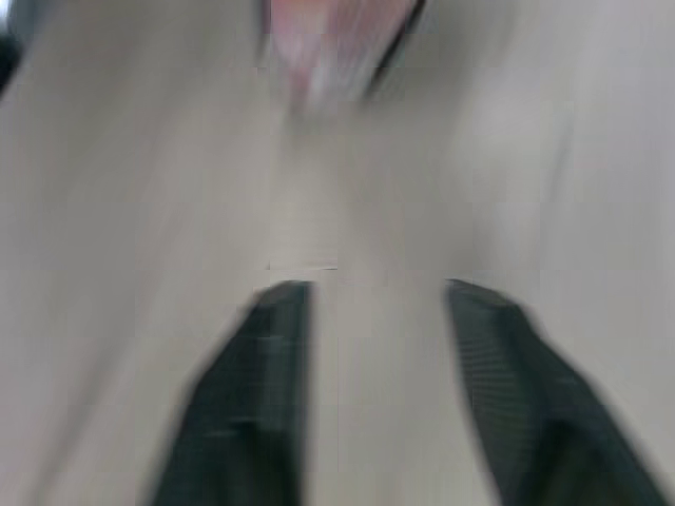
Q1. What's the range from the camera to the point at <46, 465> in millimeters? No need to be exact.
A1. 167 millimetres

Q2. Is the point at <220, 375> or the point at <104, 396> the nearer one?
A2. the point at <220, 375>

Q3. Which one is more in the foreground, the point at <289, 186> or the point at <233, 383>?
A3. the point at <233, 383>

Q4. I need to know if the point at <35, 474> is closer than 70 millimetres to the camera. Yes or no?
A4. no

